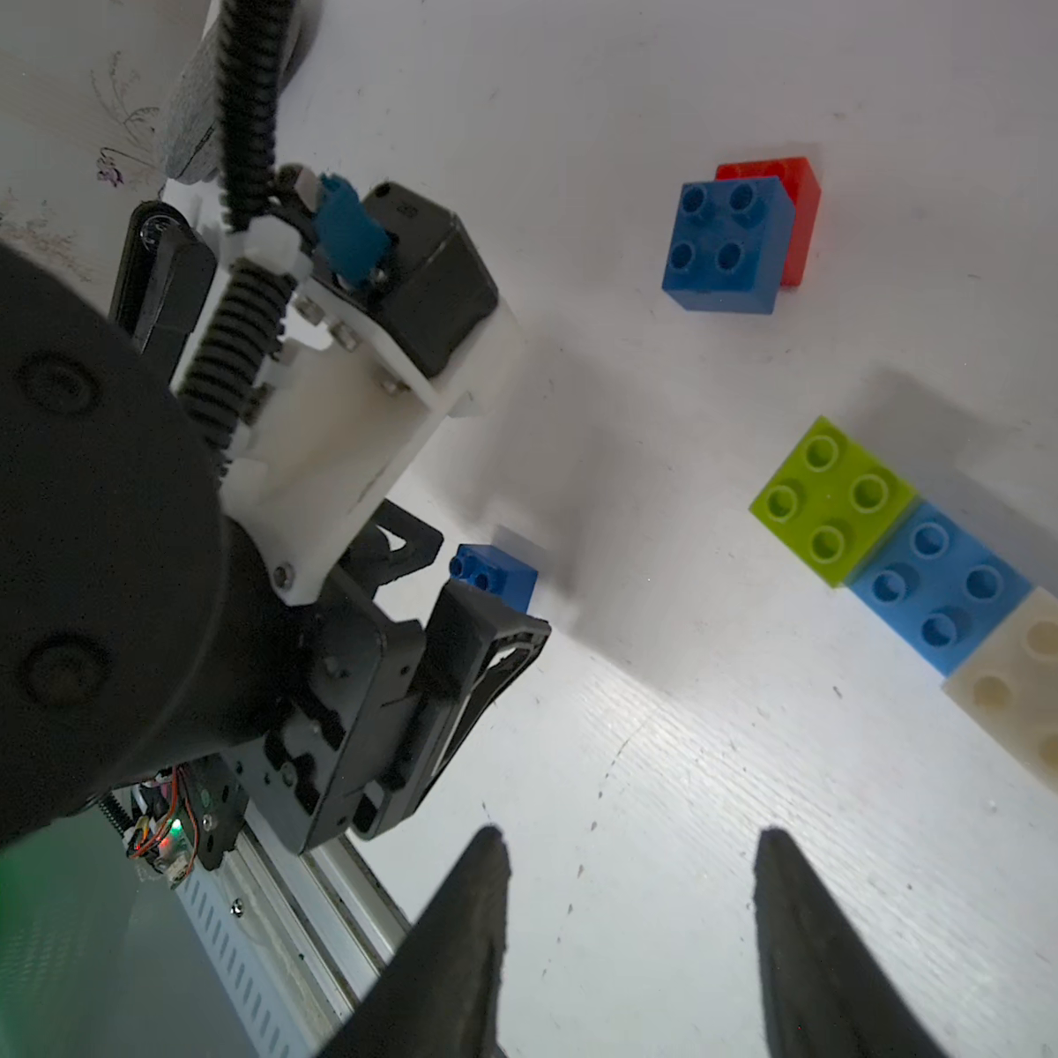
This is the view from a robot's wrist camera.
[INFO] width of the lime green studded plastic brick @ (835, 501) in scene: 31 mm
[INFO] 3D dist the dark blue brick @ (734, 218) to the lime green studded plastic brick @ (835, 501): 84 mm
